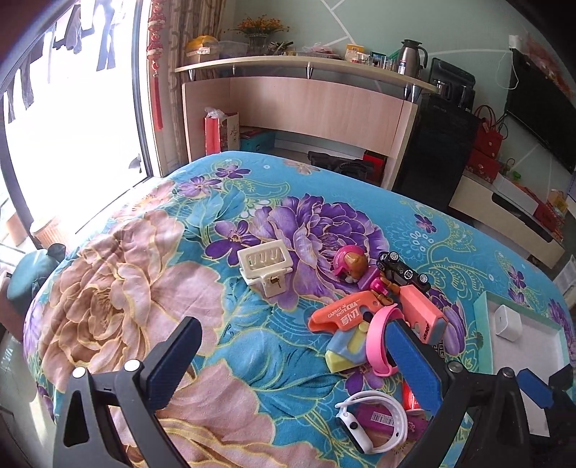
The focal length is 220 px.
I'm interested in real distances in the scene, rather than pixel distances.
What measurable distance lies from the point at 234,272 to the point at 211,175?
0.777 ft

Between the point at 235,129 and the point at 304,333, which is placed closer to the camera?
the point at 304,333

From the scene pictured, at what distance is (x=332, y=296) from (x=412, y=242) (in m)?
0.168

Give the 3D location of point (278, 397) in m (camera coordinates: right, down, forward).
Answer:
(-0.011, 0.114, 0.150)

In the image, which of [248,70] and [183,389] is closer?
[183,389]

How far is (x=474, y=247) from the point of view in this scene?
0.305m

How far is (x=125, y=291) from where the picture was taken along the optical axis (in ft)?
0.619

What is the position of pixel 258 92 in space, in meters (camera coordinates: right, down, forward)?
(-0.233, -1.108, 1.212)

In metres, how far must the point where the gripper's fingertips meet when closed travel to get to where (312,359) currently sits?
0.074

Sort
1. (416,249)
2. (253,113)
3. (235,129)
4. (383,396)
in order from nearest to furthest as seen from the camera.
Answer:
(383,396) → (416,249) → (235,129) → (253,113)

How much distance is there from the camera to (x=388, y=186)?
924 mm

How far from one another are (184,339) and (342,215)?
0.286 metres

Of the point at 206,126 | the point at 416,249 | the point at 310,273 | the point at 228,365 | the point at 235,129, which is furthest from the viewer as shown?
the point at 235,129

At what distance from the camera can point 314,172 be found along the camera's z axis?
42.0cm

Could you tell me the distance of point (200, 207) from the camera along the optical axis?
30.5 centimetres

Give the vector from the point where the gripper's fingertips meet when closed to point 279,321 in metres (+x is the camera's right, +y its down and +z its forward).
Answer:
(-0.011, 0.028, 0.069)

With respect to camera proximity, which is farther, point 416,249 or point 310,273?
point 416,249

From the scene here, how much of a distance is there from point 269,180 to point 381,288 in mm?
277

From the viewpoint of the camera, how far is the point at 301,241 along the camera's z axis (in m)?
0.275

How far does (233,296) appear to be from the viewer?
0.695ft

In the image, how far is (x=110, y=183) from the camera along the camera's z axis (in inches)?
48.44

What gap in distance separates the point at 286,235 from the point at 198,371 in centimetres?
18.9

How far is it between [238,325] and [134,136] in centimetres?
161.3

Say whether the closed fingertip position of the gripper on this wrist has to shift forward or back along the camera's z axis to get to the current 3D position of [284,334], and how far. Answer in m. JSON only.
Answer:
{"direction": "forward", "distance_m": 0.060}

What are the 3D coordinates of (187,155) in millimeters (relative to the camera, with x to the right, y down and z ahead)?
(-704, -664, 1265)

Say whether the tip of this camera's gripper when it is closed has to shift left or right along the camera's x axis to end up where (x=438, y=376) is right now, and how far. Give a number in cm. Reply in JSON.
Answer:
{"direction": "right", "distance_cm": 5.3}

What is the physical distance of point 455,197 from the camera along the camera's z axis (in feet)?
3.389
